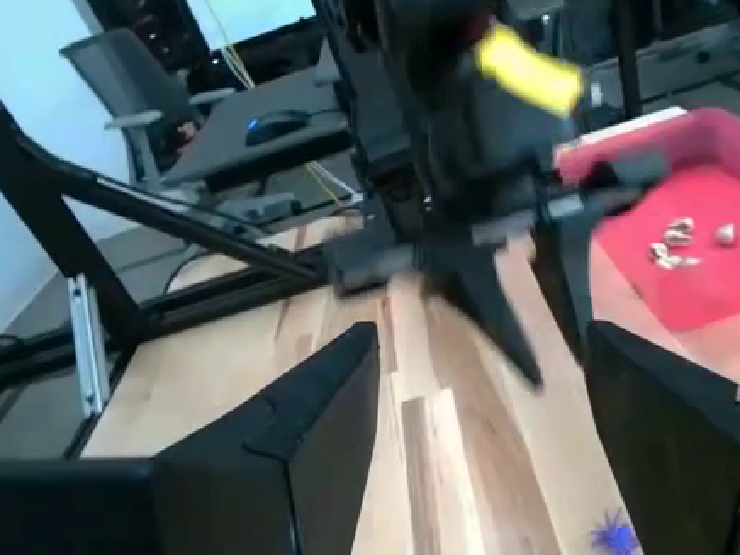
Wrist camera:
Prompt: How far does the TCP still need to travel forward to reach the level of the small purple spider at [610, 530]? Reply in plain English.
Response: The gripper's remaining advance to be level with the small purple spider at [610, 530] is 14.7 centimeters.

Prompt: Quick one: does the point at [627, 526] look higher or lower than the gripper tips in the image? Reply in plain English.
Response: The point at [627, 526] is lower in the image.

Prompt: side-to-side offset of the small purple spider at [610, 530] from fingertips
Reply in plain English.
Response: The left-right offset of the small purple spider at [610, 530] with respect to the end effector is 9.0 centimeters to the right.

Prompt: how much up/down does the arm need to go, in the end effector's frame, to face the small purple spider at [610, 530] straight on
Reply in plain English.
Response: To bring the jaws onto the small purple spider at [610, 530] vertically in the wrist view, the gripper should travel 21.2 centimeters down.

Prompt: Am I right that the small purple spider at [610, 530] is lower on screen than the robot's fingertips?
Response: Yes.

